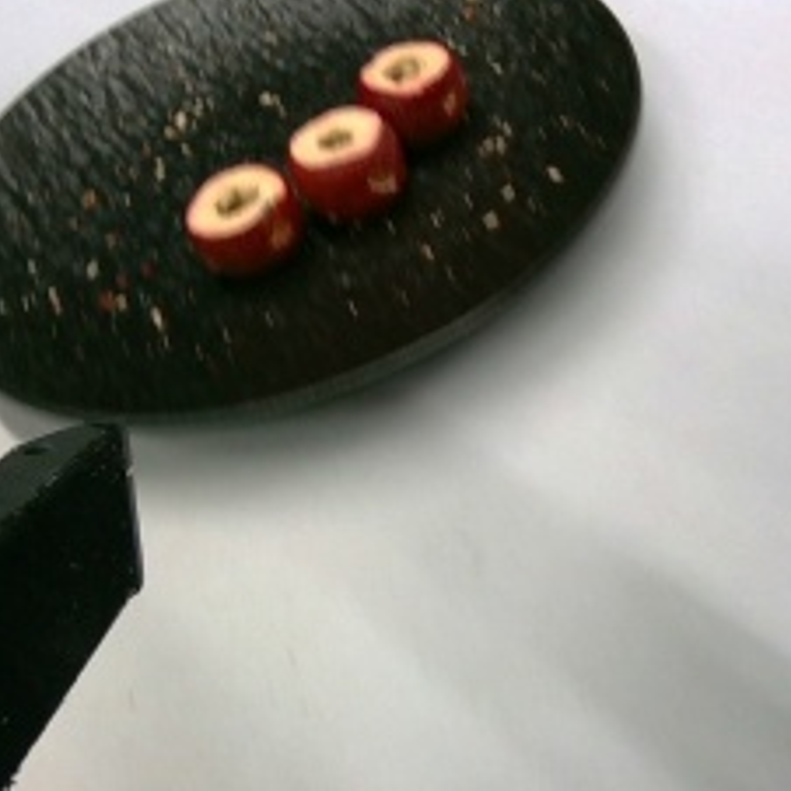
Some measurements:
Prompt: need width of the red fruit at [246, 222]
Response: 2.8 cm

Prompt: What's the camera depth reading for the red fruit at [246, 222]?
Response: 18.9 cm

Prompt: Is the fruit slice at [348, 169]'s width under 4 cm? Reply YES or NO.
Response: YES

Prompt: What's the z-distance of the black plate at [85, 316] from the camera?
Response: 20.1 cm

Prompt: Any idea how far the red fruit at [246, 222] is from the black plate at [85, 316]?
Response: 5.3 cm

